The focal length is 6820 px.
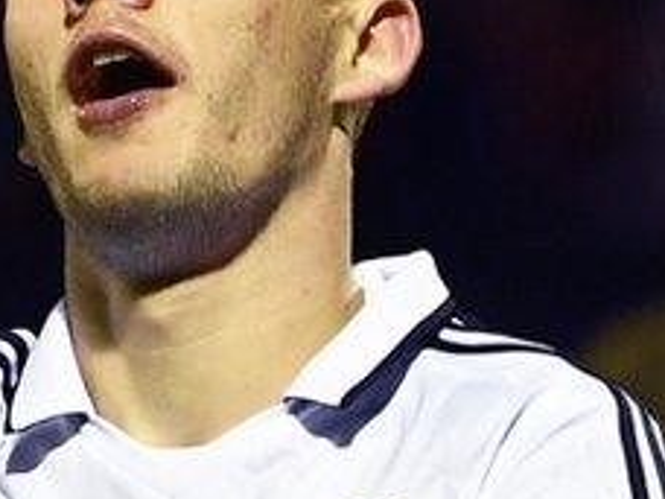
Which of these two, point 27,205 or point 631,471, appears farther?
point 27,205

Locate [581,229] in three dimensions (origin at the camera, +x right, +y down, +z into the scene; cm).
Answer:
(26, -2, 700)

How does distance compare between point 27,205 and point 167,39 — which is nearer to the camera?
point 167,39

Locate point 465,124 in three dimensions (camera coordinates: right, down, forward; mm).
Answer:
(138, -130, 7096)

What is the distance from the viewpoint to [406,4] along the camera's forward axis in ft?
16.6

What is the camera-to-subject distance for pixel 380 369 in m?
4.72

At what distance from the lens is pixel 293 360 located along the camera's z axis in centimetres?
481

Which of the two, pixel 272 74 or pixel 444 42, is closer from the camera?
pixel 272 74

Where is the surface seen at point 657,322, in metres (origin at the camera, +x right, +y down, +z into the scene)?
(0.33, 0.07, 6.86)

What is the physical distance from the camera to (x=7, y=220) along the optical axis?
7173 mm

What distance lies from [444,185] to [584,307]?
0.22 m

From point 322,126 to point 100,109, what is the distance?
10.4 inches

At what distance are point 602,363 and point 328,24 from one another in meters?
1.96

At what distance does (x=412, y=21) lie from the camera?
506 cm

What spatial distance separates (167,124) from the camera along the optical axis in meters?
4.71

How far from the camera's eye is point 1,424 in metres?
4.91

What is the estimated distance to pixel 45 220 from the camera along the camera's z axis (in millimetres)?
7182

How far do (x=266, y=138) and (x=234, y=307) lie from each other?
0.13m

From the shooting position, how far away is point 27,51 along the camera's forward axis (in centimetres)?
483

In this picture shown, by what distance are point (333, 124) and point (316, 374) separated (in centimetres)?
31

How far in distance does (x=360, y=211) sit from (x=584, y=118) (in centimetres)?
26
